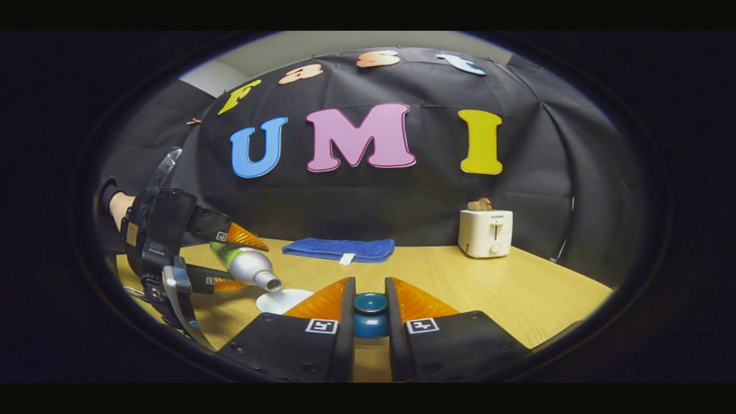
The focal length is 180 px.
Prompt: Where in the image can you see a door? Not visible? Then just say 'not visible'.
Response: not visible

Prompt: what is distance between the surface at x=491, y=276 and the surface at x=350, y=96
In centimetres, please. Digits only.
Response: 75.3

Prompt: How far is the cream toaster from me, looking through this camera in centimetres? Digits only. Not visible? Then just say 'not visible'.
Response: 37.6

